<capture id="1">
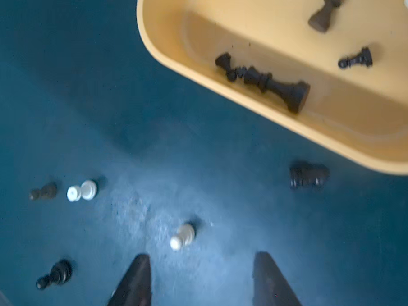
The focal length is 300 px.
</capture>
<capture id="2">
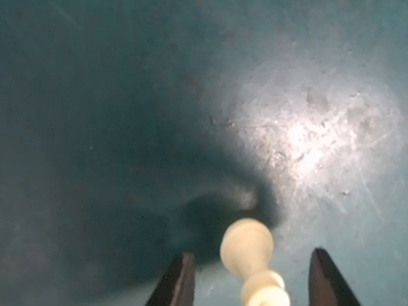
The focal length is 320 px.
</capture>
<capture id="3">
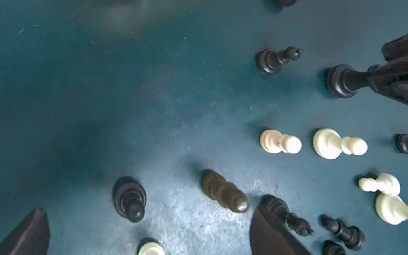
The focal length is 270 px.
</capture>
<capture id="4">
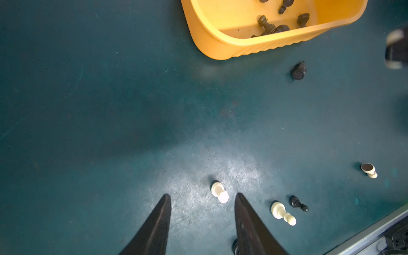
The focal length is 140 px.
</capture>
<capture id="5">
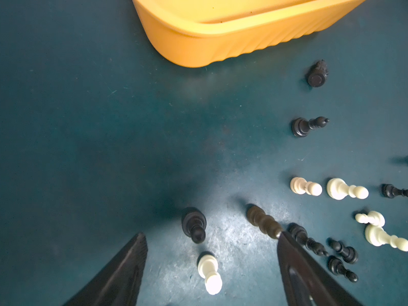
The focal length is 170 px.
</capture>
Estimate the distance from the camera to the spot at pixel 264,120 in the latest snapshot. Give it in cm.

17.0

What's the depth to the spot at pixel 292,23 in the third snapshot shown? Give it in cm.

22.6

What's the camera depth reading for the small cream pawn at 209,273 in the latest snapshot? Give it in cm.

13.2

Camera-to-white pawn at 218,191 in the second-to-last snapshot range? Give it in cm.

18.6

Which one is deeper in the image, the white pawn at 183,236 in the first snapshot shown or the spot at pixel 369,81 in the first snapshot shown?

white pawn at 183,236 in the first snapshot shown

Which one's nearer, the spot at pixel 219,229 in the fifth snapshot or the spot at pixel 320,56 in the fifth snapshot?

spot at pixel 219,229 in the fifth snapshot

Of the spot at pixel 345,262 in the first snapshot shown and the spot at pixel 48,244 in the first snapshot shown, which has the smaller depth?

spot at pixel 345,262 in the first snapshot shown

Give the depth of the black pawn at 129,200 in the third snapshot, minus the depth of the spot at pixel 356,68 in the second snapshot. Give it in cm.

6.1

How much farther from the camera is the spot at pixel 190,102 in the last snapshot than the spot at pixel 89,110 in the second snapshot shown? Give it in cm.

6.7

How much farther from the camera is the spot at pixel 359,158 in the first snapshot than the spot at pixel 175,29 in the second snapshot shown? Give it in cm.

10.8

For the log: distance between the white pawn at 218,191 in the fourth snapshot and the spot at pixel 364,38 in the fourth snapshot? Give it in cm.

37.9

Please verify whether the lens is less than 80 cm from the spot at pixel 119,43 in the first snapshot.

Yes.

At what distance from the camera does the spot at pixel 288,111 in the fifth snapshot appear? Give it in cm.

17.6

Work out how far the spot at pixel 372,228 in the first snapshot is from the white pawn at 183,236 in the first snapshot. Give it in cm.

15.6

